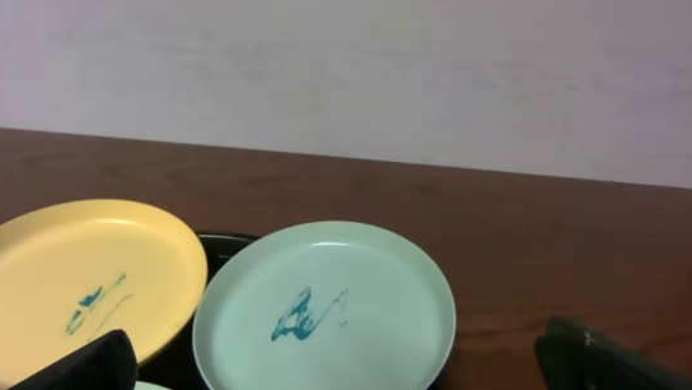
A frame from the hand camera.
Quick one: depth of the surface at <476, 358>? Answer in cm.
The depth is 32.6 centimetres.
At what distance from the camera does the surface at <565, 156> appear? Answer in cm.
Roughly 53.7 centimetres from the viewpoint.
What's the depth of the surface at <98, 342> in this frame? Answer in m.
Estimated at 0.081 metres.
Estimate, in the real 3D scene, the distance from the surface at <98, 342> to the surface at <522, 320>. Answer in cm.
36.4 centimetres
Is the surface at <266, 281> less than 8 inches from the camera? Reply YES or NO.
NO
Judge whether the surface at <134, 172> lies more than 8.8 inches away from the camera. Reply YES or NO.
YES
